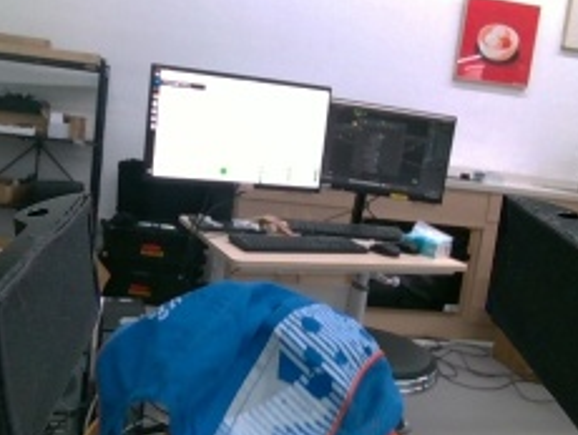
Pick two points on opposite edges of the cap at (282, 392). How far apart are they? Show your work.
Physical span ≈ 14.0 cm
Opposite edges: (99, 392), (398, 392)
Apparent span = 398 − 99 = 299 px
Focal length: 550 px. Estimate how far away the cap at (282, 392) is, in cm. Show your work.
Depth = focal length × physical span ÷ apparent span = 550 × 14.0 ÷ 299 = 25.8 cm
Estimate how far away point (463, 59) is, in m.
3.317
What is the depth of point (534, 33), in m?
3.349
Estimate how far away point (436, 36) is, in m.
3.266
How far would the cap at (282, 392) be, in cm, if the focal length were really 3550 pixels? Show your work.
Depth = focal length × physical span ÷ apparent span = 3550 × 14.0 ÷ 299 = 166.2 cm
